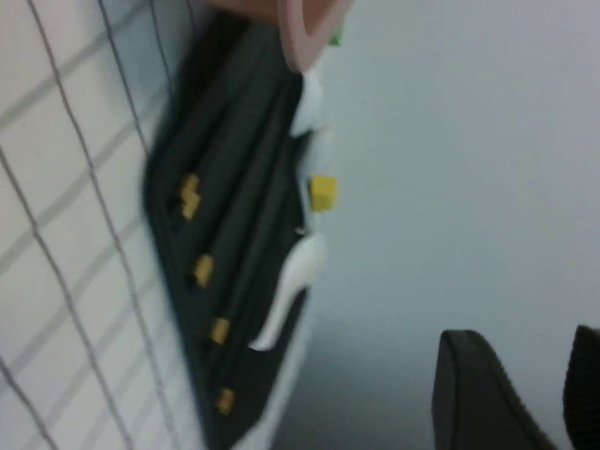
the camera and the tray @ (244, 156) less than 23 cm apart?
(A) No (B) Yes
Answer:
(A)
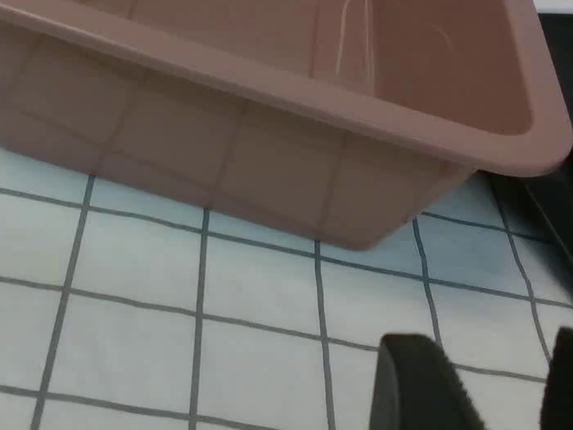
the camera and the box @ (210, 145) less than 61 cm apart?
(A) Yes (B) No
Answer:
(A)
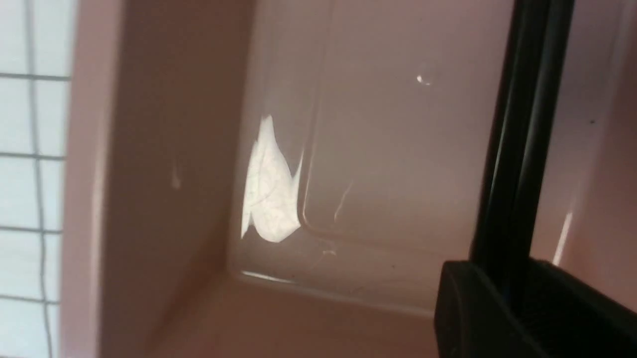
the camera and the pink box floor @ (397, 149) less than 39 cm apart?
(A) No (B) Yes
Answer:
(B)
